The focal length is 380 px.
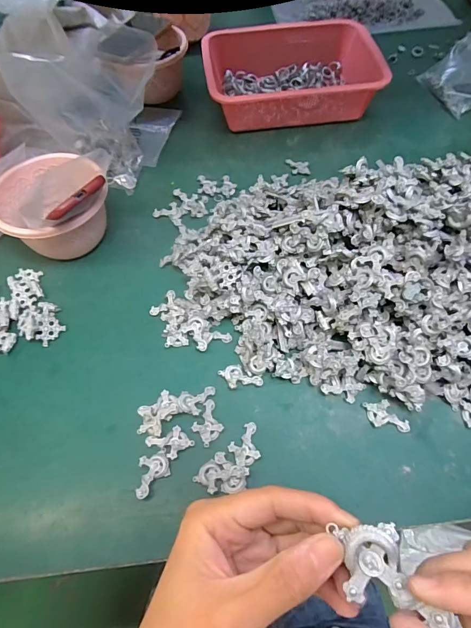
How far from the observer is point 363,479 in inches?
15.25

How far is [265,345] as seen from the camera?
46.0cm

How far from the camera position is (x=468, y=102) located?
71.8 cm

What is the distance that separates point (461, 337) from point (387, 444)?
0.140 metres

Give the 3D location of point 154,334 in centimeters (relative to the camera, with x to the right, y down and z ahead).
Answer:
(-10.3, 2.6, 48.1)

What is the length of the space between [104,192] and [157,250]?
10.9cm

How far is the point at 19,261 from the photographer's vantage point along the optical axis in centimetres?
54.5

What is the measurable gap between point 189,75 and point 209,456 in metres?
0.787

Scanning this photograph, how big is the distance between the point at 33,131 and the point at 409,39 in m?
0.830

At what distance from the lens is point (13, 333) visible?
48.4 cm

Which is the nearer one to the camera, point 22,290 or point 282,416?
point 282,416

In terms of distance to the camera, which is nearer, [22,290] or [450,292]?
[450,292]

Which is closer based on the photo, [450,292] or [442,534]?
[450,292]

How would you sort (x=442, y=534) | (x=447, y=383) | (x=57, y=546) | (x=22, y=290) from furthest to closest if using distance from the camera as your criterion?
(x=442, y=534), (x=22, y=290), (x=447, y=383), (x=57, y=546)

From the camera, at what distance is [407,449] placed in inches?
15.69

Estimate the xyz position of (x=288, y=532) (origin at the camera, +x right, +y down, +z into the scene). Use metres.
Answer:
(0.027, 0.109, 0.188)

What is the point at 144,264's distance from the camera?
0.547 m

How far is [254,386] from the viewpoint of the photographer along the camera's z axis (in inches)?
17.28

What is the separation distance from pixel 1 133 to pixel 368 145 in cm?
62.2

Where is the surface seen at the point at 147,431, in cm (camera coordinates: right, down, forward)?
(-9.8, 13.0, 41.7)

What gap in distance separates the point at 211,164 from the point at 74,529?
0.563 meters

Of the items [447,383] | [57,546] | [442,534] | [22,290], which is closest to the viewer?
[57,546]

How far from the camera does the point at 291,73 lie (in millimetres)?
754
